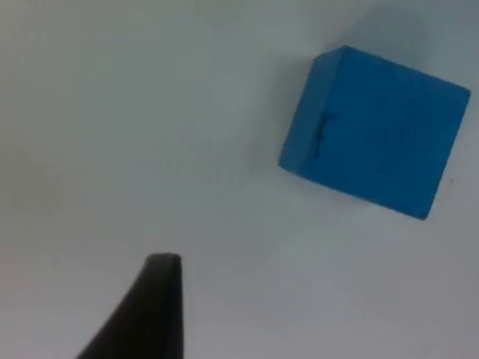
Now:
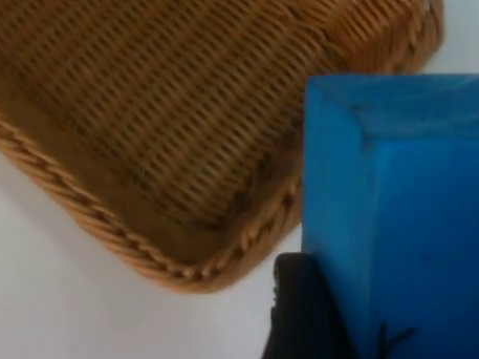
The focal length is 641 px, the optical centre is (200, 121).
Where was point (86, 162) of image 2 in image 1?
out of view
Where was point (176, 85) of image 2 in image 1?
out of view
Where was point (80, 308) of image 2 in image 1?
out of view
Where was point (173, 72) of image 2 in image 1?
out of view
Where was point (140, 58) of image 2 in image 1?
out of view
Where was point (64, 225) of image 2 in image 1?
out of view
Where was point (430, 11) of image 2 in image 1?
out of view
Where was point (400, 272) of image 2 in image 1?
moved
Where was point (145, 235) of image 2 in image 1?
out of view
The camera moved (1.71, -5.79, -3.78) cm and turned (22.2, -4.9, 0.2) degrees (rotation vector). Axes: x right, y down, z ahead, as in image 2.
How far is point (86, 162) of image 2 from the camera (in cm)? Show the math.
Match in image 1: out of view, so can't triangulate
Estimated depth ~ 32.4 cm
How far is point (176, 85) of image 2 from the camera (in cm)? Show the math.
Match in image 1: out of view, so can't triangulate
Estimated depth ~ 35.6 cm
